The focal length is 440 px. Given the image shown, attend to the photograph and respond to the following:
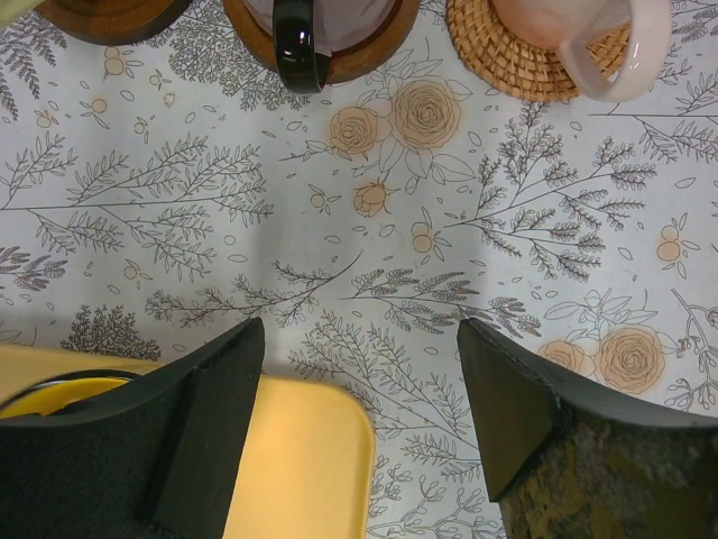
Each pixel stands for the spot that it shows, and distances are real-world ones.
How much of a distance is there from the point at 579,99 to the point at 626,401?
8.44 inches

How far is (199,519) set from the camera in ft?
0.30

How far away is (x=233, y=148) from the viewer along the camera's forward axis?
24.8 cm

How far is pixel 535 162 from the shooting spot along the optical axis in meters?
0.24

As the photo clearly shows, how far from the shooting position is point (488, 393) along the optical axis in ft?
0.38

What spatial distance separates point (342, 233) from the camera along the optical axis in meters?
0.25

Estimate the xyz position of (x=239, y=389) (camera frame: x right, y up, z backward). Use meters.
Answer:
(-0.034, -0.031, -0.120)

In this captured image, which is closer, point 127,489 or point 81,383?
point 127,489

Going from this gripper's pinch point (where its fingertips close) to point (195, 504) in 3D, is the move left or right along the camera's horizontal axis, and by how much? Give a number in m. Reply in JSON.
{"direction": "left", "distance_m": 0.034}

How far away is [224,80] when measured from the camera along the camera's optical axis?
0.25 m

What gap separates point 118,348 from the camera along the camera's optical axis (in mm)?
257

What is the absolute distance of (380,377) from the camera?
25.3 cm

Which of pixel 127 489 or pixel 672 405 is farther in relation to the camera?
pixel 672 405

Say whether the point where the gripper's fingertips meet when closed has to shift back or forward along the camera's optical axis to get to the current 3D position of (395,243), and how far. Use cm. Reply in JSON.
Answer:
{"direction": "forward", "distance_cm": 9.9}

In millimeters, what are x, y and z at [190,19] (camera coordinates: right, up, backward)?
(-97, 144, -245)

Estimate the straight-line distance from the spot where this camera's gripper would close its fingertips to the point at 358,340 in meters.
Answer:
0.10

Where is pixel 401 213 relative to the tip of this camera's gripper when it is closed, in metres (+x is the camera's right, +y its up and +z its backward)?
(0.022, 0.053, -0.098)

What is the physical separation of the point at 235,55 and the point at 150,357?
18.0 cm

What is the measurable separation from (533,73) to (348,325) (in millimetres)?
171

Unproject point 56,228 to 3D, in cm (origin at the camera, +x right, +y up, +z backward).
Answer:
(-17.9, 2.7, -25.3)

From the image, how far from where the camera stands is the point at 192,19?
245 millimetres

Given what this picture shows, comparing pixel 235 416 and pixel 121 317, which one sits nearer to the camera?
pixel 235 416

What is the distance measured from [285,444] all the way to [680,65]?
307 mm

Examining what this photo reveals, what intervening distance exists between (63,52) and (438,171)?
22.4 cm

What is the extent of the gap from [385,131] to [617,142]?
0.13 meters

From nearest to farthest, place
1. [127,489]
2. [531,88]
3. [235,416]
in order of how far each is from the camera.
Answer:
[127,489], [235,416], [531,88]

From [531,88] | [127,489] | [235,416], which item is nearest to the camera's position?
[127,489]
